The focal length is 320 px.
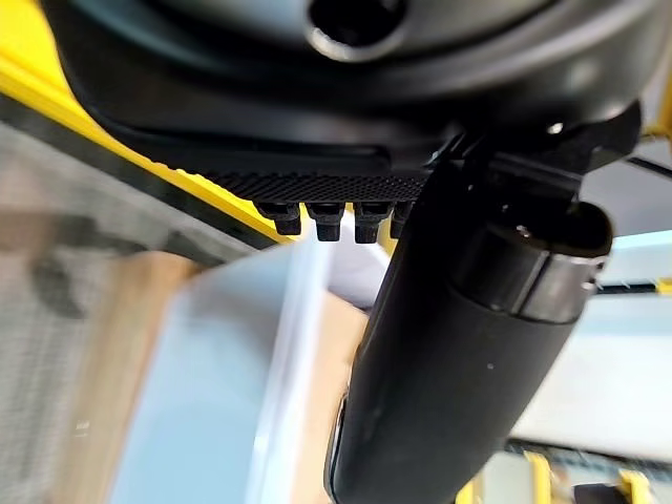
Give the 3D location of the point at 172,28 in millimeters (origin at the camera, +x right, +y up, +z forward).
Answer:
(-23, 30, 41)

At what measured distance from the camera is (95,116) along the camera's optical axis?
0.05 metres

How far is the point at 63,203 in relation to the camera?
0.53 m

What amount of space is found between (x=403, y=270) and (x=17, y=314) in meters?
0.67

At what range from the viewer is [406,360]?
0.231 feet

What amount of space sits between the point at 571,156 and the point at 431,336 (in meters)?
0.04

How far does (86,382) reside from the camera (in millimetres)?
508

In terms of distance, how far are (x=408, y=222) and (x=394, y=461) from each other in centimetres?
6.2

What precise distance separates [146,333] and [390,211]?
18.93 inches

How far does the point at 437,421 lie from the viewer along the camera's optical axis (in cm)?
7.3

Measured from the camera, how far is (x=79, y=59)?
4.6 cm

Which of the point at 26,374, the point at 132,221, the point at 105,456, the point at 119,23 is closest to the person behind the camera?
the point at 119,23

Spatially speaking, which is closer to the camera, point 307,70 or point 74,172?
point 307,70

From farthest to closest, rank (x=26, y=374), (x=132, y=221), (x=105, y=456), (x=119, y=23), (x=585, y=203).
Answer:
(x=132, y=221) > (x=26, y=374) > (x=105, y=456) > (x=585, y=203) > (x=119, y=23)

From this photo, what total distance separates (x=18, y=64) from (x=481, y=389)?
52.5 cm

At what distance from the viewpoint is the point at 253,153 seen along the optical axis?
6.0 centimetres

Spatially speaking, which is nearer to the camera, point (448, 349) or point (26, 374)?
point (448, 349)

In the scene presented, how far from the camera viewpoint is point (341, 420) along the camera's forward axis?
0.315 feet

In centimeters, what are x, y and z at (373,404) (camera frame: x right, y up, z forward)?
(0.5, -3.6, 7.9)

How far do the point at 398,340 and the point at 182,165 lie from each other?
0.06 meters

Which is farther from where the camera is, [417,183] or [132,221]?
[132,221]

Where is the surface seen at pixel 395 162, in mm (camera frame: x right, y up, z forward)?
(8, 19, 60)

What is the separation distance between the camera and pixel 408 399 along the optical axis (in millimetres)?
73
